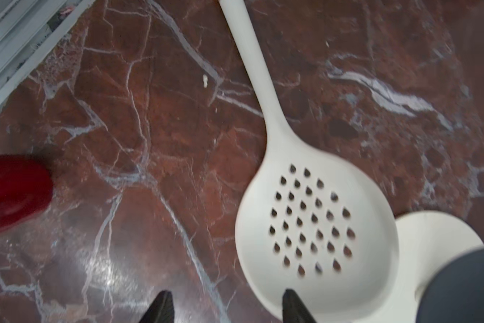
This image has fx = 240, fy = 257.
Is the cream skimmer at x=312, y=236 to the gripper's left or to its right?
right
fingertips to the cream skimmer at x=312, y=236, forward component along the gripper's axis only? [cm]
7.8
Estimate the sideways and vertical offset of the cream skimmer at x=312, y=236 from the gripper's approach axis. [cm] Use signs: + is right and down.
6.1, 3.8
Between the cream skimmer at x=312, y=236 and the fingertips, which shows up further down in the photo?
the fingertips
